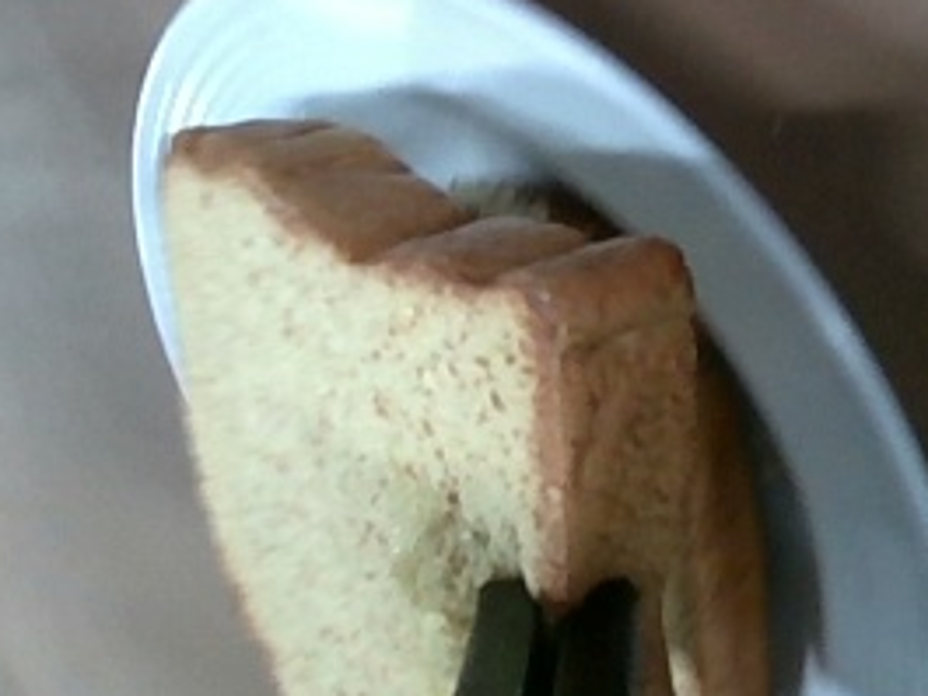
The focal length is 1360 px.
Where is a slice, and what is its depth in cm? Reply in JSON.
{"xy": [442, 396], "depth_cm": 16.1}
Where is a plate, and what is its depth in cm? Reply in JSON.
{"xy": [386, 40], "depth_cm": 23.6}
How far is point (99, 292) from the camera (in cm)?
44.3
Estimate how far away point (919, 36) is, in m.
0.205
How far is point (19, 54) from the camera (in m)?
0.406
